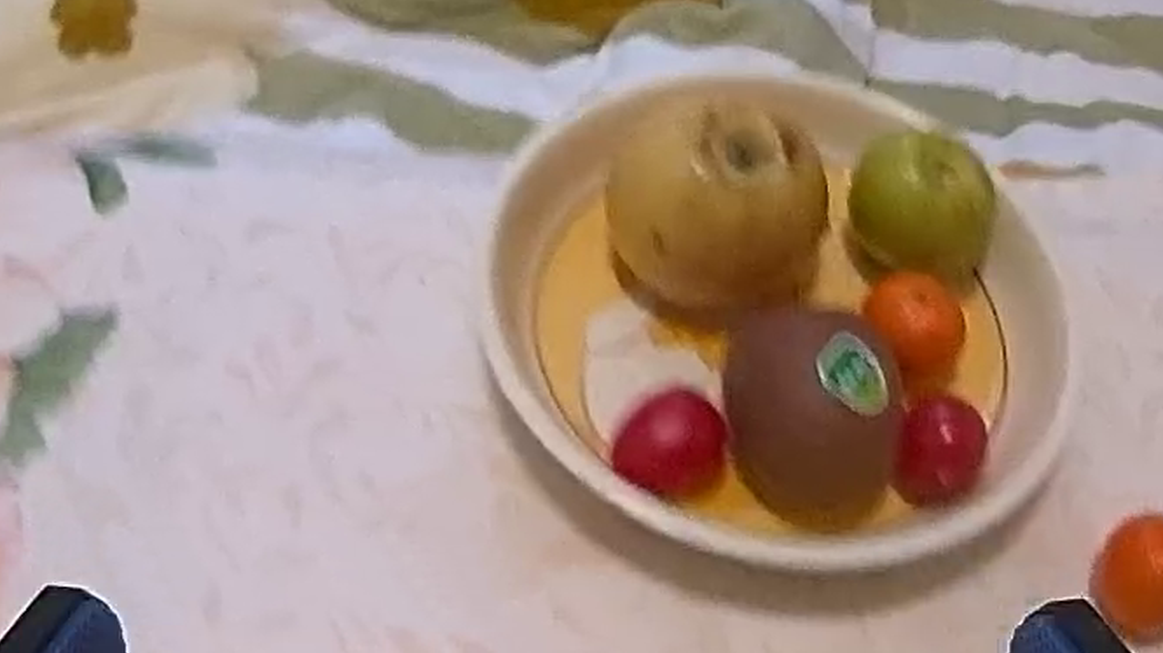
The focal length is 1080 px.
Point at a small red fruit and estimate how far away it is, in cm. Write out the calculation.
Location: (669, 446)
Opposite edges: (625, 418), (723, 467)
Apparent size = sqrt((723 - 625)^2 + (467 - 418)^2) = 110 px
Actual size: about 3.2 cm
Distance = focal length * actual size / apparent size = 1080 * 3.2 / 110 = 31.4 cm
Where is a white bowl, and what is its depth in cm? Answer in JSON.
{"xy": [554, 177], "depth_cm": 37.0}
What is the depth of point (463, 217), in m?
0.39
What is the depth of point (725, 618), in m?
0.30
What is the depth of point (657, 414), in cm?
30.4
